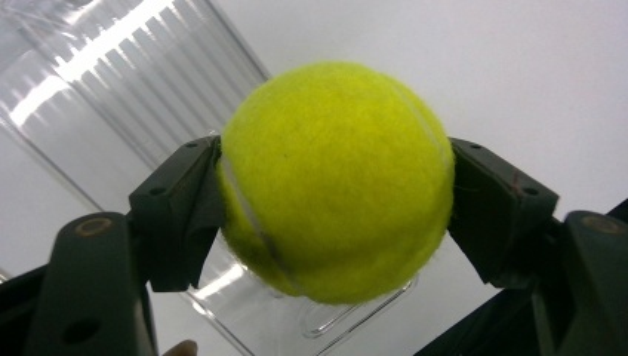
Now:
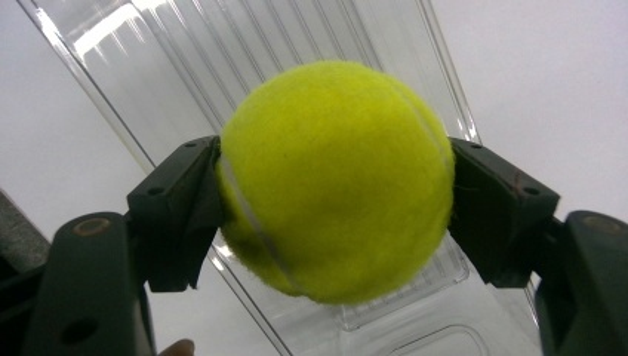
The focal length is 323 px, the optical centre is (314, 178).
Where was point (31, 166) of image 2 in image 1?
out of view
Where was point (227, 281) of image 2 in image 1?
hidden
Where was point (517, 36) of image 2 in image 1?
[353, 29]
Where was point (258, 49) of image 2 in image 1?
[148, 71]
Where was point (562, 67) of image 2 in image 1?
[395, 47]
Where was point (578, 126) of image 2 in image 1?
[423, 91]
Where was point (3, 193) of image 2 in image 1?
out of view
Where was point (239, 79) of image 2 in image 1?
[138, 97]
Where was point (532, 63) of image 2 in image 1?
[371, 47]
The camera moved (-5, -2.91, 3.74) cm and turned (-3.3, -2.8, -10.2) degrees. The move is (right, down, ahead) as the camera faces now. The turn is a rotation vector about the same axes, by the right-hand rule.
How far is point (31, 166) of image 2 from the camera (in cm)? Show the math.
Match in image 1: out of view, so can't triangulate
Estimated depth ≈ 17.2 cm
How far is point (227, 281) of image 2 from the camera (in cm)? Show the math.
Match in image 1: hidden, so can't triangulate
Estimated depth ≈ 19.8 cm
